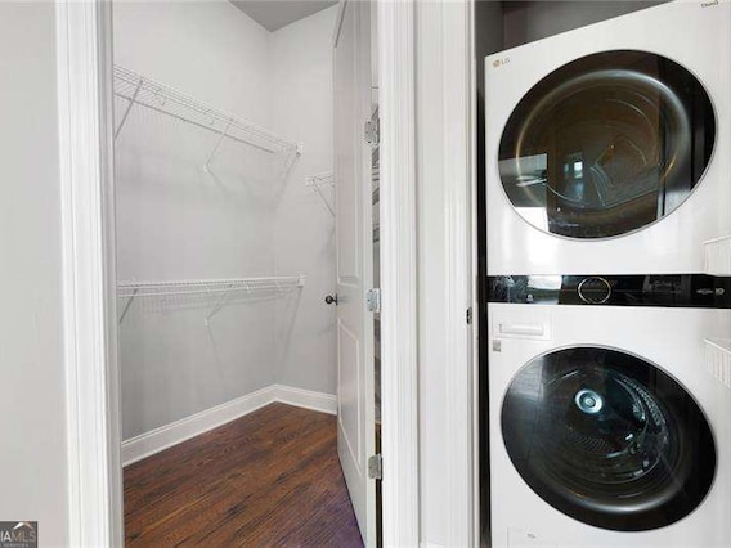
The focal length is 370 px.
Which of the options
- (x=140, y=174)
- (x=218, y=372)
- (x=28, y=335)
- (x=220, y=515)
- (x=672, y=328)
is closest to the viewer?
(x=28, y=335)

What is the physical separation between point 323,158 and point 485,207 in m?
1.61

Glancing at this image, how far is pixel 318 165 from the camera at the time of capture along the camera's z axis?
8.75 ft

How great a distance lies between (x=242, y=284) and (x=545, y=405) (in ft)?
6.70

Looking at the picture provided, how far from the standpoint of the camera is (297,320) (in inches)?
110

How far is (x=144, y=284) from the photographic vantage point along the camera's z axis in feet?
6.66

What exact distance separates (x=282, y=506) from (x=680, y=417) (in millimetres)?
1520

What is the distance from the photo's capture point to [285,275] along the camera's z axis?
282 cm

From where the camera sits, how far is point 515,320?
1.20 meters

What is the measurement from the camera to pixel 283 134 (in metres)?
2.81

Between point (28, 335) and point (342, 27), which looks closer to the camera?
point (28, 335)

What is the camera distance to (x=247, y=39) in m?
2.65

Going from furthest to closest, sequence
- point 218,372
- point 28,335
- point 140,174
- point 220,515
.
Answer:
point 218,372 → point 140,174 → point 220,515 → point 28,335

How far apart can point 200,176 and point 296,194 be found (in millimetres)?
671

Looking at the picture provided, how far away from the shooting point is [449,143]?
1.15 meters

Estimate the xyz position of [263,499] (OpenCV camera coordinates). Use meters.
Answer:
(-0.46, 1.02, 1.68)

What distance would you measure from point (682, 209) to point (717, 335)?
35 cm

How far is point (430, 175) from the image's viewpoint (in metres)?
1.19

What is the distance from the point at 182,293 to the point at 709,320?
2403 millimetres

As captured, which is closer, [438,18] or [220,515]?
[438,18]

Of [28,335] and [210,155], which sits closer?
[28,335]

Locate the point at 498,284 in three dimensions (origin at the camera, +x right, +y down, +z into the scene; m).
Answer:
(0.45, 0.04, 1.23)

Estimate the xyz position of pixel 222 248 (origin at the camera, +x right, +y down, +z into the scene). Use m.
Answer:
(-0.96, -0.17, 2.48)
